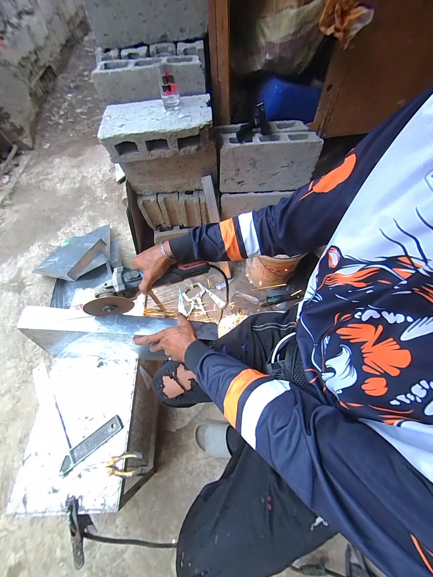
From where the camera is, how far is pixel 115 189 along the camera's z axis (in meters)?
1.64

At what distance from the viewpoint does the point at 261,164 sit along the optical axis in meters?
0.83

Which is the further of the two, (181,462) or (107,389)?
(181,462)

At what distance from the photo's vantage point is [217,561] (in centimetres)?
33.3

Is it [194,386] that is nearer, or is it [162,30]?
[194,386]

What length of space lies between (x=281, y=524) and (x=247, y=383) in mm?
239

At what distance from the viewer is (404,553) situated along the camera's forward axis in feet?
0.54

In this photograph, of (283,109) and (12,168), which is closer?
(283,109)

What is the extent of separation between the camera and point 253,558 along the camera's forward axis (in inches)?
12.80

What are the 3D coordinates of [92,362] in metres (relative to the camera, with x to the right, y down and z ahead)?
(-0.423, 0.251, 0.688)

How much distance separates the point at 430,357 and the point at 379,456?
99 mm

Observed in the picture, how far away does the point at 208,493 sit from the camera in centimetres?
43.3

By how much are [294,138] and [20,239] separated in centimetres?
187.4

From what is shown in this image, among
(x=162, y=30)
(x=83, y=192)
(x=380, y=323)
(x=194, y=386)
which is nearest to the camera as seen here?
(x=380, y=323)

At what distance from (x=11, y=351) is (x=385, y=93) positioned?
6.828ft

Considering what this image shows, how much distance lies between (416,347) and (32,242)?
6.213 feet

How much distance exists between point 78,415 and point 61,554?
1.790ft

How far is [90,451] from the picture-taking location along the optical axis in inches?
22.55

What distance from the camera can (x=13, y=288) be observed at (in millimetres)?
1198

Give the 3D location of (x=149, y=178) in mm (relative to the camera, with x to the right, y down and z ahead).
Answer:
(-302, -494, 907)

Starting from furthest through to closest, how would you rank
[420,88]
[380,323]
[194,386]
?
1. [420,88]
2. [194,386]
3. [380,323]

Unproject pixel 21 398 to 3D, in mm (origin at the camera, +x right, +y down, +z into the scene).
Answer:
(-902, 510, 932)

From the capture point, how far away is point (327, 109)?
87.6 cm
